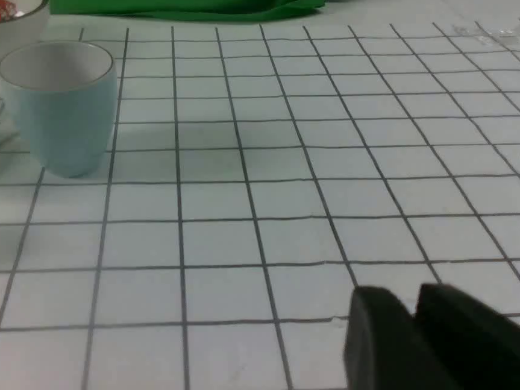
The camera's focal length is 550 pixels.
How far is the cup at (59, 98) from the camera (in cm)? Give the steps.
True span ≈ 9.2 cm
Edge pixels: (54, 41), (67, 176)
Apparent span = sqrt((67 - 54)^2 + (176 - 41)^2) = 136 px
Distance = focal length * true span / apparent span = 550 * 9.2 / 136 = 37.2 cm
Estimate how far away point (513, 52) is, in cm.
54.0
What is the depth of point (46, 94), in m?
0.327
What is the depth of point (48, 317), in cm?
28.5
